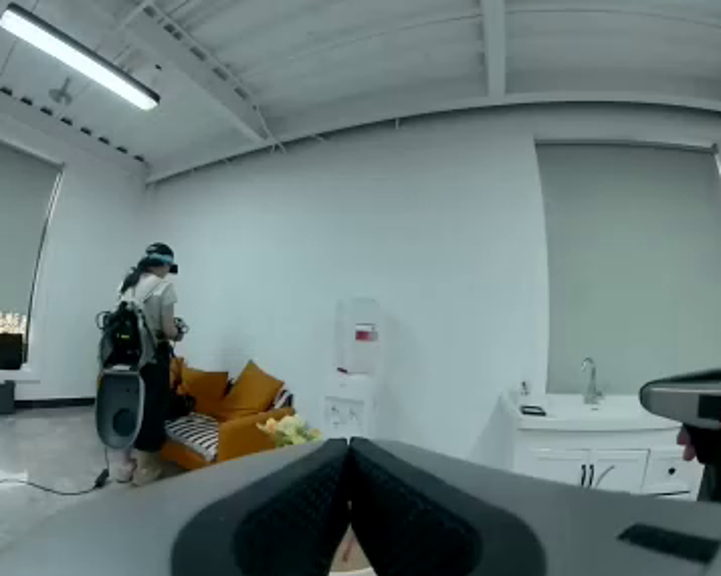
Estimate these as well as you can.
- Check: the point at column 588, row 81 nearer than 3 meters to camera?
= Yes
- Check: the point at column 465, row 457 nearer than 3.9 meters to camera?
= Yes
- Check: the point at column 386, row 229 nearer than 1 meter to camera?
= No
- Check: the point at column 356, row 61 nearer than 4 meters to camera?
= Yes
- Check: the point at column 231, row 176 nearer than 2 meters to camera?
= No
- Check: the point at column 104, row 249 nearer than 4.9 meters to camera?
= Yes
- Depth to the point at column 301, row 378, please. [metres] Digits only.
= 2.12
